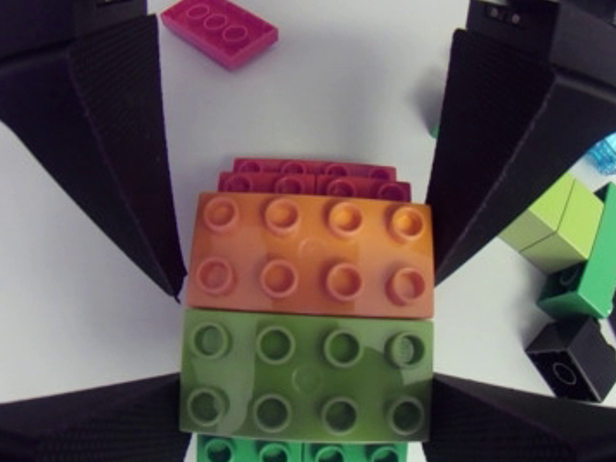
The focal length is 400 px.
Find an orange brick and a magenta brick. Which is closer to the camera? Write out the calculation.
Orange brick: pixel (310, 255), depth ≈ 10.6 cm
Magenta brick: pixel (206, 19), depth ≈ 16.8 cm
Comparison: 10.6 < 16.8
Closer to the camera: orange brick
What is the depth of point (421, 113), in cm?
17.5
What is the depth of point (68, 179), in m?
0.067
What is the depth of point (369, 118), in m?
0.172
